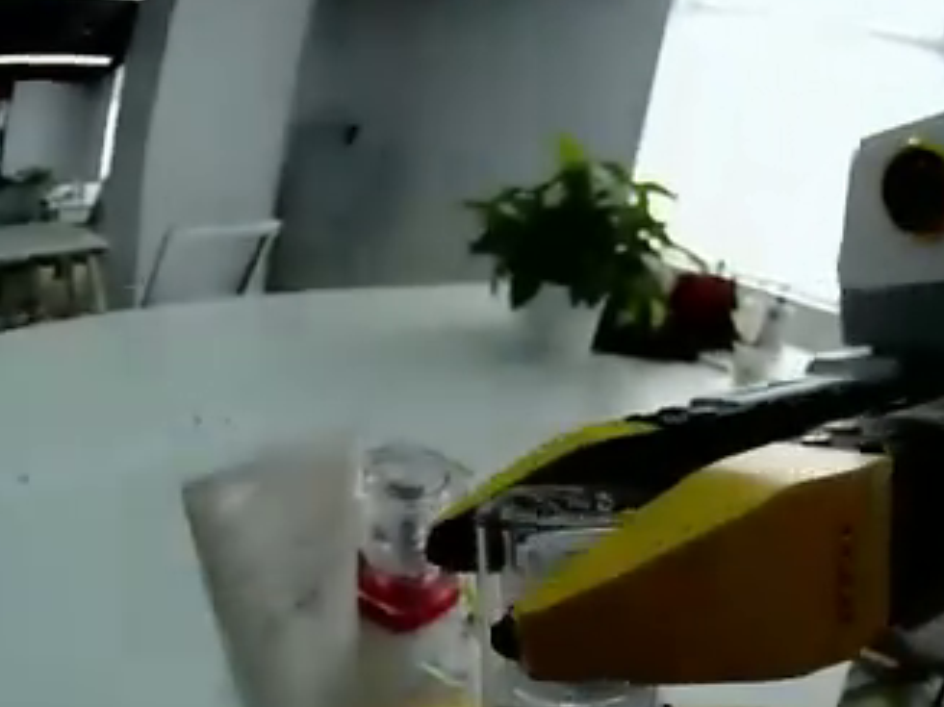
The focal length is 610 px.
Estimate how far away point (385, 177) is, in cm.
270.7
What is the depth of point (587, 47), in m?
2.190
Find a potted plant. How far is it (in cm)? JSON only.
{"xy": [578, 240], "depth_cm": 93.6}
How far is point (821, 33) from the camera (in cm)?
178.5
